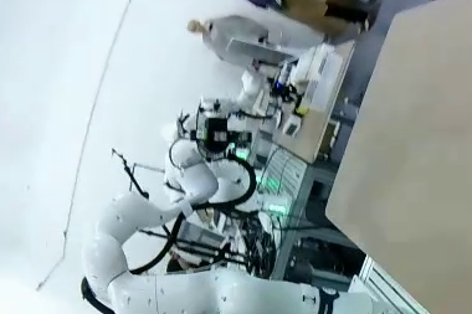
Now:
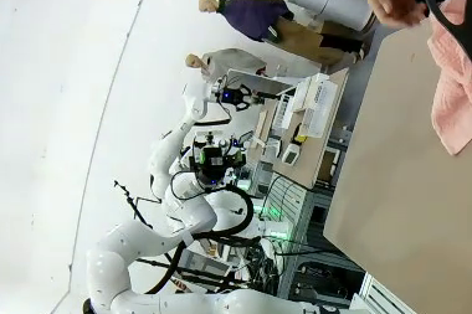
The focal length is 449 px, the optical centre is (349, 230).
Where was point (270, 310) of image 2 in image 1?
[269, 298]
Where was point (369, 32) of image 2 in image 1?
[375, 4]
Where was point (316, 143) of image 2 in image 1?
[318, 116]
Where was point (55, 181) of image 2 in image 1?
[52, 146]
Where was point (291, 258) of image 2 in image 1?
[289, 233]
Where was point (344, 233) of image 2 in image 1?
[347, 215]
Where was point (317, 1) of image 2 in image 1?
out of view
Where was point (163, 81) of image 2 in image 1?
[164, 46]
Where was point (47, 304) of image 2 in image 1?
[41, 271]
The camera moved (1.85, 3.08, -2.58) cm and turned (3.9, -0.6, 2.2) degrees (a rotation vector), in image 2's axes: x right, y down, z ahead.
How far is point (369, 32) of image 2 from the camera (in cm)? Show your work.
Same point in image 1: (375, 4)
Lens distortion: too large to triangulate
Depth ~ 422.6 cm
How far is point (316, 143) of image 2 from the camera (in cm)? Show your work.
Same point in image 1: (318, 116)
Lens distortion: small
Without the rotation = (318, 116) rotated by (-3.9, 0.6, -2.2) degrees = (319, 149)
Parallax in y = 149 - 143 = 6 px, too small to triangulate
Depth ~ 219.4 cm
